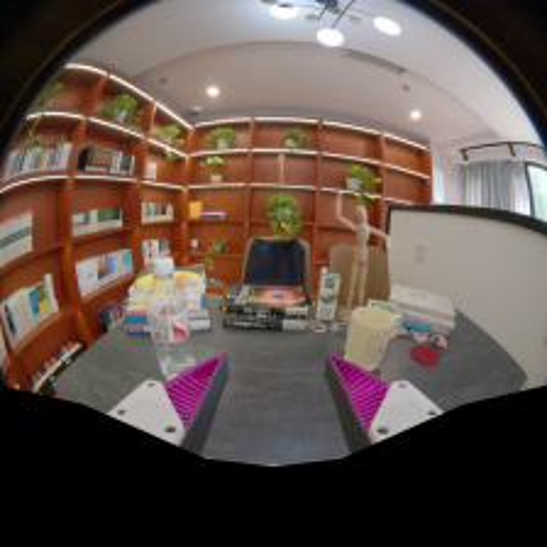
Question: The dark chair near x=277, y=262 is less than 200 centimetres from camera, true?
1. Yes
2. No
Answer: 1. Yes

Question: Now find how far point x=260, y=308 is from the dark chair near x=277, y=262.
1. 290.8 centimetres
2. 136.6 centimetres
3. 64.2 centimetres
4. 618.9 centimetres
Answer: 3. 64.2 centimetres

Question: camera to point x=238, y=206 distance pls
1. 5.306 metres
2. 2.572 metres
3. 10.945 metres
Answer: 2. 2.572 metres

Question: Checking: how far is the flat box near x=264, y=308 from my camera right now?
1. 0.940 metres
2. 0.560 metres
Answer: 2. 0.560 metres

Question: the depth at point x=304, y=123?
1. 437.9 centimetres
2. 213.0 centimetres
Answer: 2. 213.0 centimetres

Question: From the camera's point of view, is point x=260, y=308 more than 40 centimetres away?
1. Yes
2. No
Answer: 1. Yes

